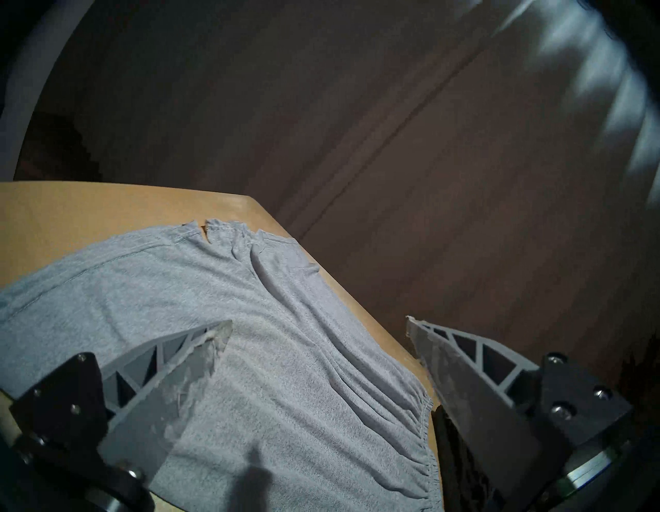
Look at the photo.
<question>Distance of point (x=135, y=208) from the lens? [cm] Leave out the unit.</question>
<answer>25.5</answer>
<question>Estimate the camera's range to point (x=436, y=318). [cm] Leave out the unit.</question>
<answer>103.3</answer>
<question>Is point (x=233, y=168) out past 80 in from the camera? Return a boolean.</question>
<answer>False</answer>
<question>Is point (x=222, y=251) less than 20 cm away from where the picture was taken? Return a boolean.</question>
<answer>False</answer>
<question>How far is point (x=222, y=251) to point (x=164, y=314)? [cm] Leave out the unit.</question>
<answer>11.9</answer>
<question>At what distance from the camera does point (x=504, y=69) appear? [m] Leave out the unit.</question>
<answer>0.829</answer>
